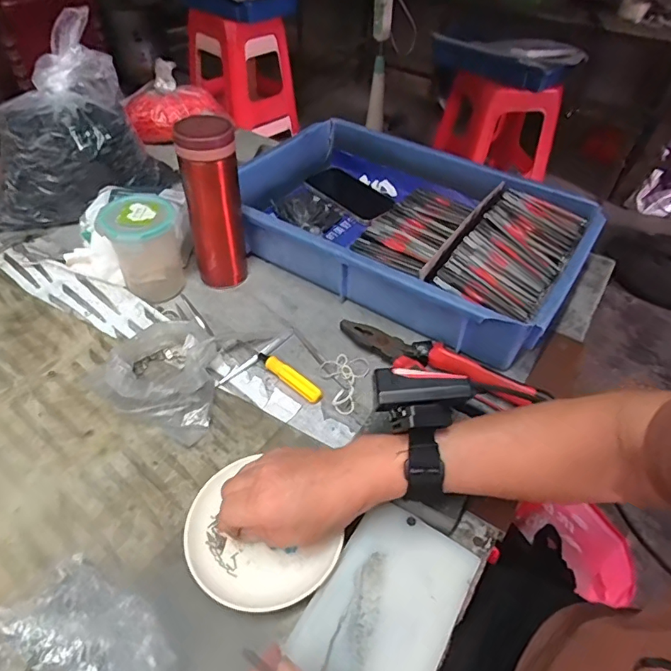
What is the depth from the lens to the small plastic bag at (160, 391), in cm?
48.7
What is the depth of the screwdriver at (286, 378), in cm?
50.4
